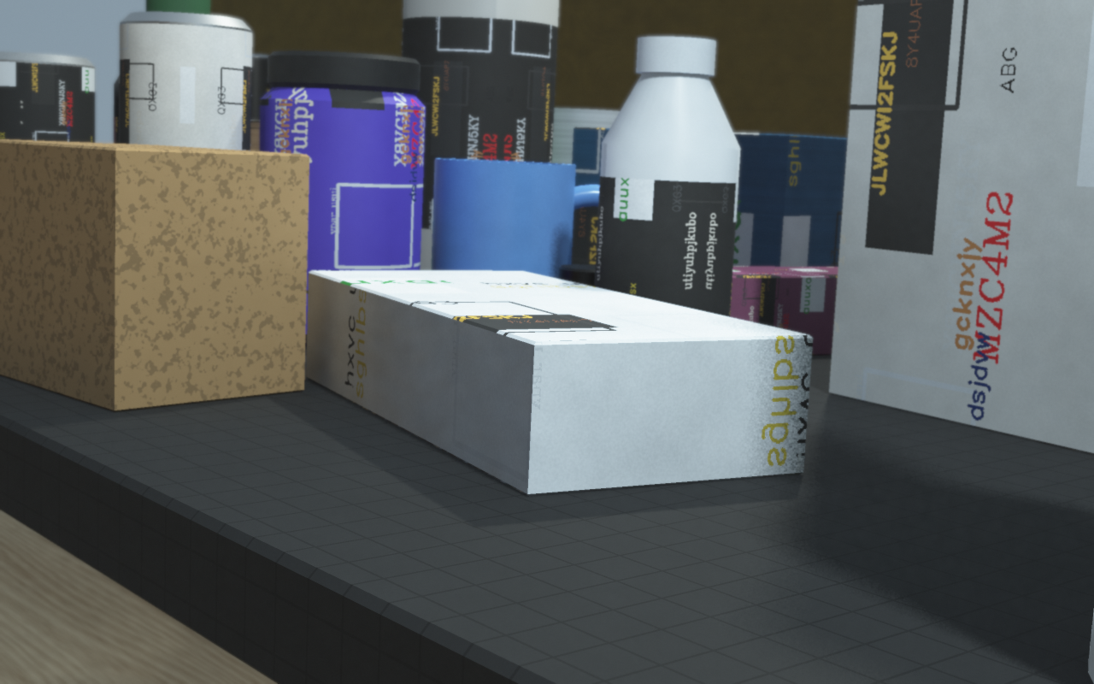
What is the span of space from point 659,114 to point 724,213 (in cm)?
4.4

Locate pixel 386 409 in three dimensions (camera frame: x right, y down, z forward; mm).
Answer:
(-51, 21, 449)

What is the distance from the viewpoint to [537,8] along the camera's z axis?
0.78m

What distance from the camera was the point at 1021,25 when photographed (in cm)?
46.3

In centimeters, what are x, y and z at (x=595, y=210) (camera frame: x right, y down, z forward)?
(2.9, -7.9, 85.8)

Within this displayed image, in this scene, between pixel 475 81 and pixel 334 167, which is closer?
pixel 334 167

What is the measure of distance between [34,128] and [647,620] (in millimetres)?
532

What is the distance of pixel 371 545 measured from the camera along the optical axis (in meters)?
0.31

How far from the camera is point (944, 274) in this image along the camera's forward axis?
493mm

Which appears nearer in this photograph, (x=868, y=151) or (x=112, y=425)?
(x=112, y=425)

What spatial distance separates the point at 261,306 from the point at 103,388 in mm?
59

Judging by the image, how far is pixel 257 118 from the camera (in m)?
2.31

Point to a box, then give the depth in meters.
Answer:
(152, 272), 0.447 meters

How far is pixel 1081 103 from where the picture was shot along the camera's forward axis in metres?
0.45

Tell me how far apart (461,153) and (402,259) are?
18.3 cm

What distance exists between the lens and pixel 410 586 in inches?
11.24

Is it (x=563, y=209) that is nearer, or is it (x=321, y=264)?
(x=321, y=264)

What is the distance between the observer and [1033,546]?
33.7 cm
